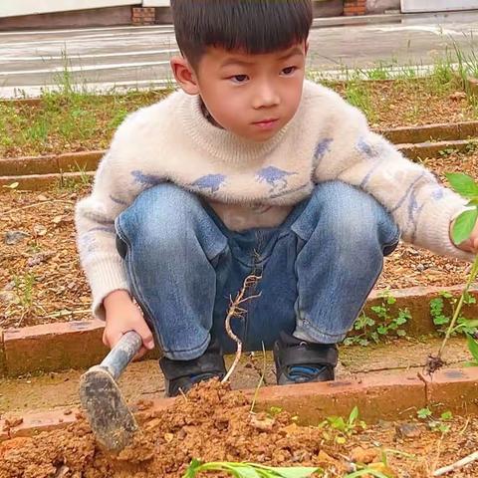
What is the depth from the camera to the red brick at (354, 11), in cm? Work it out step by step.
Opposite edges: (343, 11), (365, 11)
Actual size parallel to the image plane ≈ 40.7 cm
Size in pixels = 365 - 343 = 22 px
Focal length ≈ 850 px
Depth = focal length × actual size / size in pixels = 850 × 40.7 / 22 = 1572.5 cm
